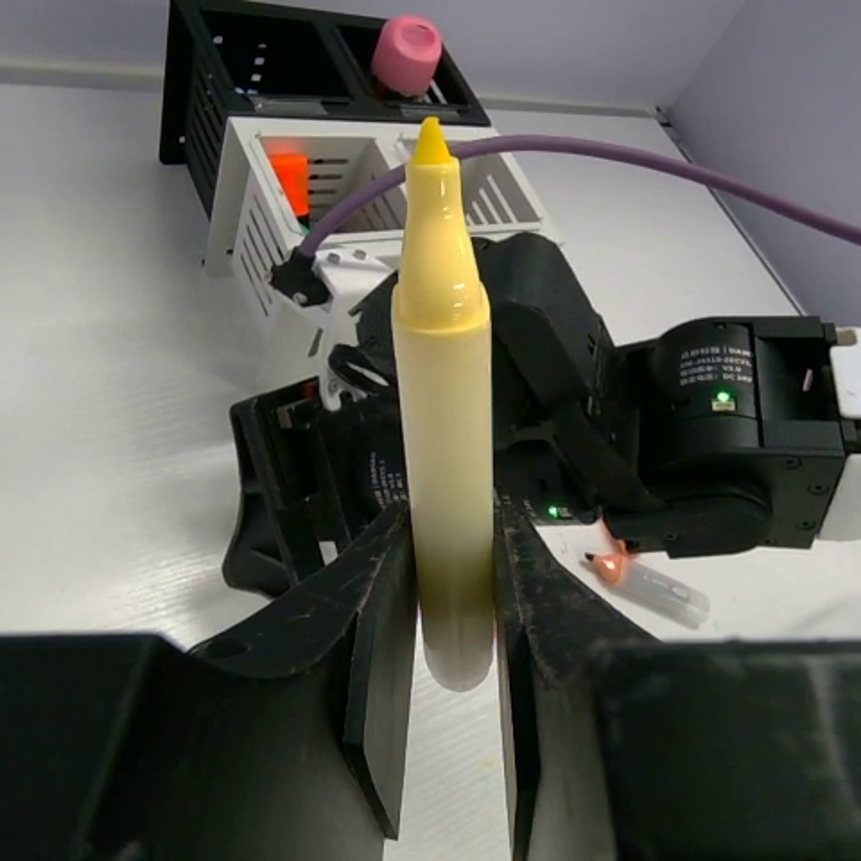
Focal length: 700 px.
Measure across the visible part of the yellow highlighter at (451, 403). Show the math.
True size ≈ 1.4 cm
Endpoints: (400, 405), (489, 403)
Size in the image = √((489 - 400)² + (405 - 403)²) = 89 px
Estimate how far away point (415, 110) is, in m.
0.47
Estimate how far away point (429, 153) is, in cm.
9.2
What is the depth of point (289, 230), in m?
0.37
